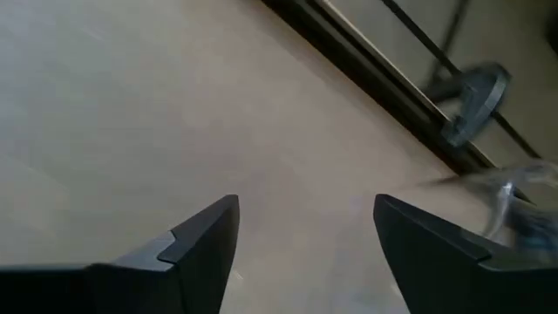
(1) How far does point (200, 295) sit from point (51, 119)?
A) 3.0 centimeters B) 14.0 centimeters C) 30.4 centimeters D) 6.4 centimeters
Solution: B) 14.0 centimeters
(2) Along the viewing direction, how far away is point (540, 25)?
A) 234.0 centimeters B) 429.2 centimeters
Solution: A) 234.0 centimeters
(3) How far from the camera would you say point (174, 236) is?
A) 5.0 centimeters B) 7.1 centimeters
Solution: B) 7.1 centimeters
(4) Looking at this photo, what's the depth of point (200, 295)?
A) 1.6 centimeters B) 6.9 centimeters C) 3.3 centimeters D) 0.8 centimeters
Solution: B) 6.9 centimeters
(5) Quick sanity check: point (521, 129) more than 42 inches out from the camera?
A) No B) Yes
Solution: B) Yes
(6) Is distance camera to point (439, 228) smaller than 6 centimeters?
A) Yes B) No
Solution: B) No
